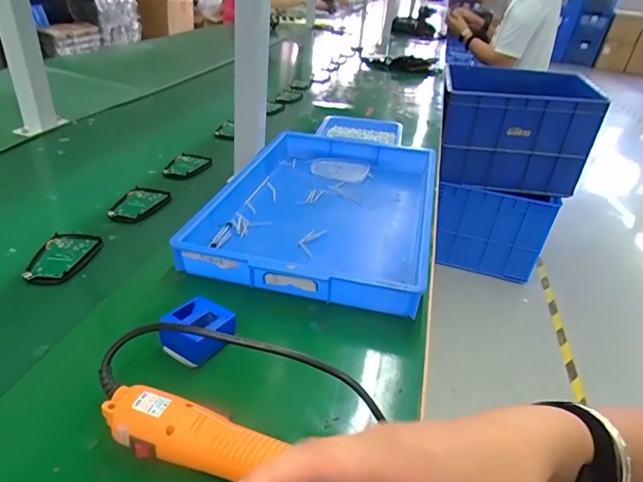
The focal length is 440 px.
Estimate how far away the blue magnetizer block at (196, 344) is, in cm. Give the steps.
Endpoints: (168, 354), (225, 307)
Real span ≈ 7.0 cm
Span in pixels = √((225 - 168)² + (354 - 307)²) = 74 px
Distance from the camera = focal length × real span / span in pixels = 440 × 7.0 / 74 = 41.6 cm
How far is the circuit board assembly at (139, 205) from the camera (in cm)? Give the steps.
Endpoints: (113, 220), (160, 190)
Real span ≈ 8.3 cm
Span in pixels = √((160 - 113)² + (220 - 190)²) = 56 px
Distance from the camera = focal length × real span / span in pixels = 440 × 8.3 / 56 = 65.2 cm
